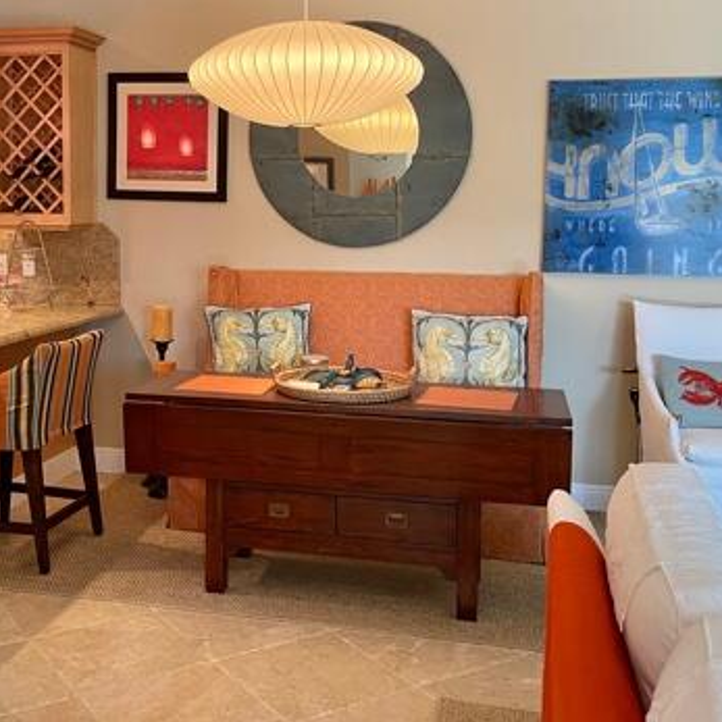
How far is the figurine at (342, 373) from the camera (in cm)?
380.8
